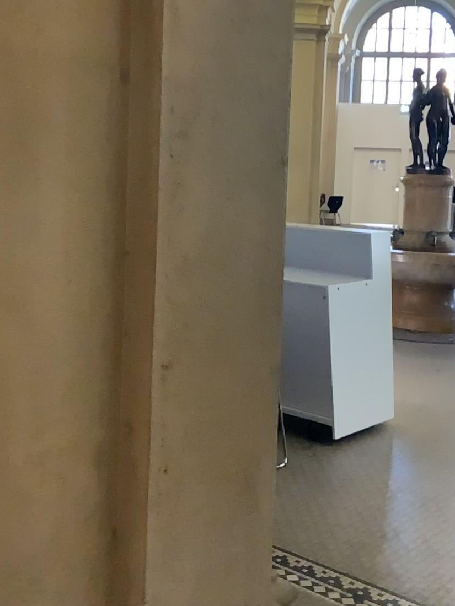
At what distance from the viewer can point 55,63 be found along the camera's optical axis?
1.95 meters

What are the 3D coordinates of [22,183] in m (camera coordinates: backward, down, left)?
(-1.93, -0.26, 0.45)

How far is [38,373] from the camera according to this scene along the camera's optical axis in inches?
80.2

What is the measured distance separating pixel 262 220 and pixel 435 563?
71.9 inches

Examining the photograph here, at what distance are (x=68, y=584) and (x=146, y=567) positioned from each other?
22cm

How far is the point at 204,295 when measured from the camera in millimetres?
2305

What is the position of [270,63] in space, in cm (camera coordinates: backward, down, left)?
(-235, -65, -12)

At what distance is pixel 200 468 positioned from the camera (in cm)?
239

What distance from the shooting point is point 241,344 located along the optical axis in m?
2.46

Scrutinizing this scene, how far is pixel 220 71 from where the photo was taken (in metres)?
2.24

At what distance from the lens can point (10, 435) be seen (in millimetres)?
2000

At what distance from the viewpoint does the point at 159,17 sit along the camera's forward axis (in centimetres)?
207

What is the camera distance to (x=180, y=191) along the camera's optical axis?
219 centimetres

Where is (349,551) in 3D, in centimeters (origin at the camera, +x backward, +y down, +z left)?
(-367, 99, -49)
